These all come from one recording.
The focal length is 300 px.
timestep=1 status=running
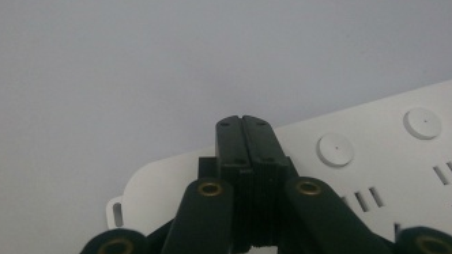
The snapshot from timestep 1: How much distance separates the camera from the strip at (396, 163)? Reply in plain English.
Looks like 117mm.

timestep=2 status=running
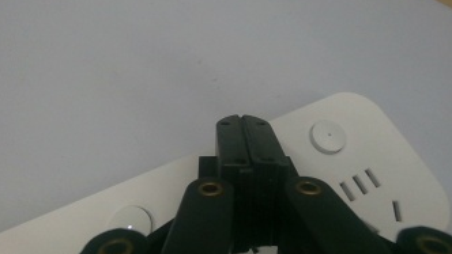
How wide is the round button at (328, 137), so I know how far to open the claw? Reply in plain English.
Somewhere near 15mm.

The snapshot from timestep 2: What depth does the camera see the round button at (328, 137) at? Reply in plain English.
That's 120mm.

